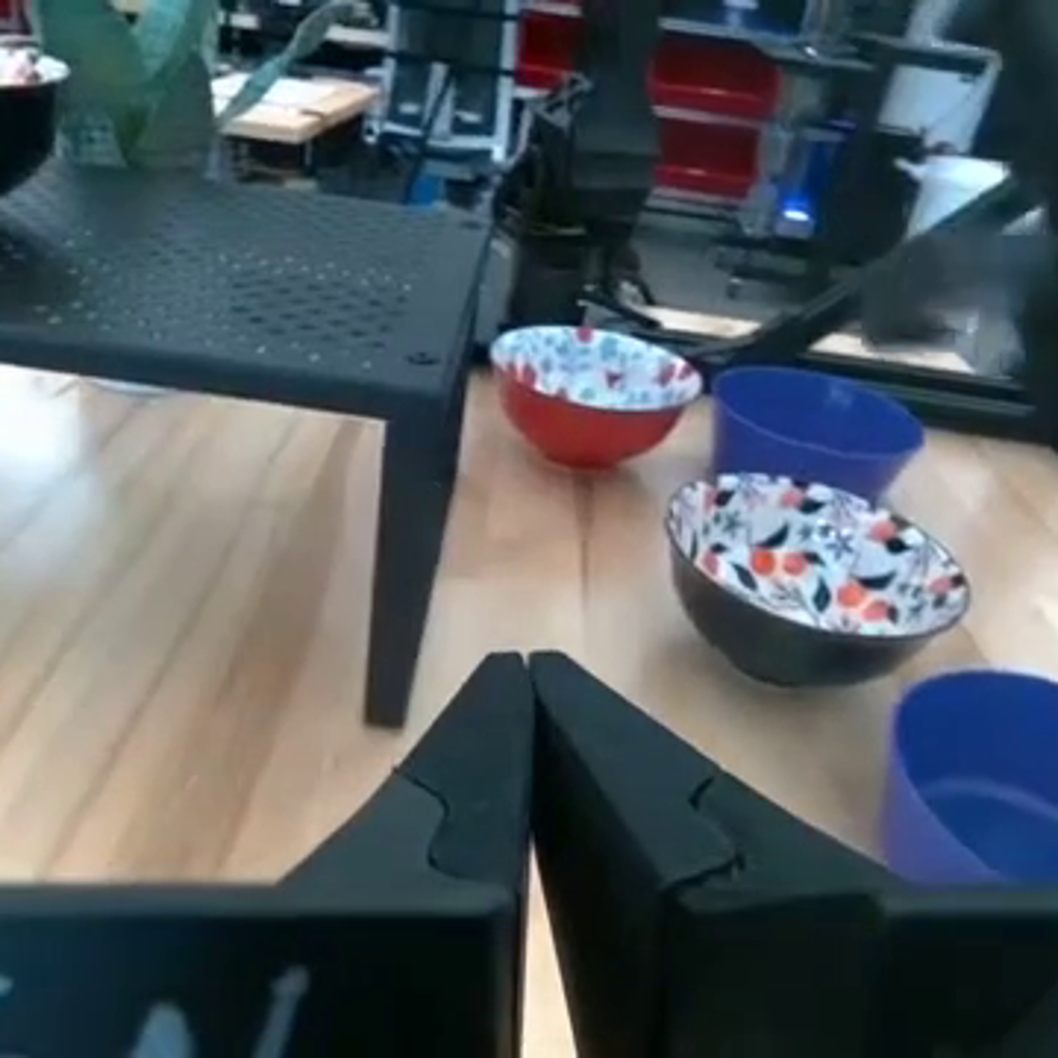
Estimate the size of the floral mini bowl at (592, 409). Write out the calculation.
True size ≈ 11.1 cm
Edge pixels: (501, 398), (695, 398)
Size in pixels = 695 − 501 = 194 px
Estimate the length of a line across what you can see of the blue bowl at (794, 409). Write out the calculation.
True size ≈ 11.0 cm
Edge pixels: (715, 412), (917, 450)
Size in pixels = √((917 − 715)² + (450 − 412)²) = 206 px
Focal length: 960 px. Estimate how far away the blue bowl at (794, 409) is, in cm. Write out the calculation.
Depth = focal length × true size ÷ size in pixels = 960 × 11.0 ÷ 206 = 51.3 cm
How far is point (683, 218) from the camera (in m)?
3.677
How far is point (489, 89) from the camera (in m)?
3.512
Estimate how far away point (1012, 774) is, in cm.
34.6
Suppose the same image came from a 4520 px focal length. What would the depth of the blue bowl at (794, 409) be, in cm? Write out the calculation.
Depth = focal length × true size ÷ size in pixels = 4520 × 11.0 ÷ 206 = 241.4 cm
